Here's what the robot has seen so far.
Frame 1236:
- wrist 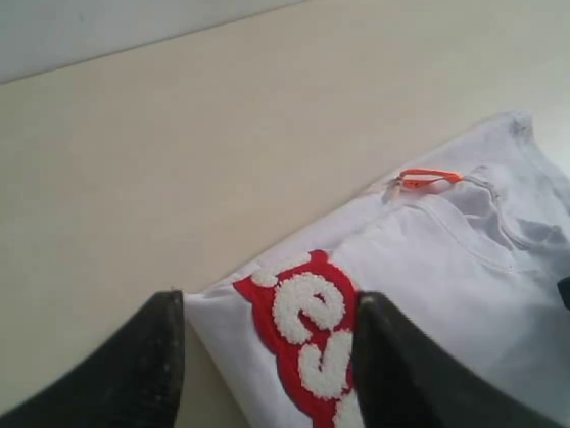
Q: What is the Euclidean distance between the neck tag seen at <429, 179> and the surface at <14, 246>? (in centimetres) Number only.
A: 31.1
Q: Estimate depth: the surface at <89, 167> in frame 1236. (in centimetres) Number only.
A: 36.4
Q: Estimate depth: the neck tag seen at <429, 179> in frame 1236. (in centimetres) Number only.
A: 41.5
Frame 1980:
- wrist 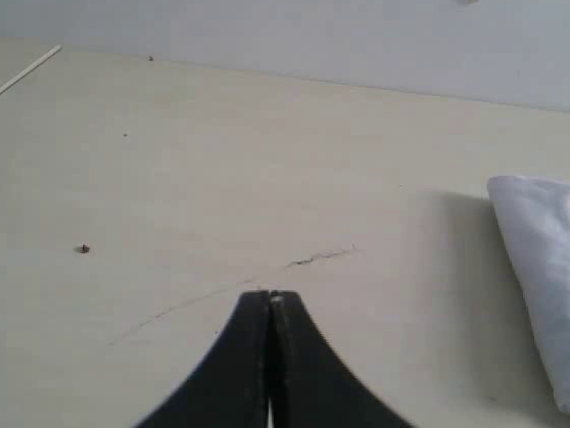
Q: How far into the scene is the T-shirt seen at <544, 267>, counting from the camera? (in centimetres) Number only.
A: 35.0
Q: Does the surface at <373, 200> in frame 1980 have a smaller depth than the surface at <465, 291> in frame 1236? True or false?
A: false
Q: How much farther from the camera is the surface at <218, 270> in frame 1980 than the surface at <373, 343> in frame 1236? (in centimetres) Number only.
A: 26.8
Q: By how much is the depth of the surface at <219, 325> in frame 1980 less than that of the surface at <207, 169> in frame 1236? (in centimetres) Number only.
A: 5.2
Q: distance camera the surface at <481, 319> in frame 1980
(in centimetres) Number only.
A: 35.9
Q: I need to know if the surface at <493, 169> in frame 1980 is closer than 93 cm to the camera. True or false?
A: true
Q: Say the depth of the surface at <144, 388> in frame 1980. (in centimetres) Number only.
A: 29.2
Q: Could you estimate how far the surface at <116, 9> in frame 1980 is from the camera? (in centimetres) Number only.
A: 63.3
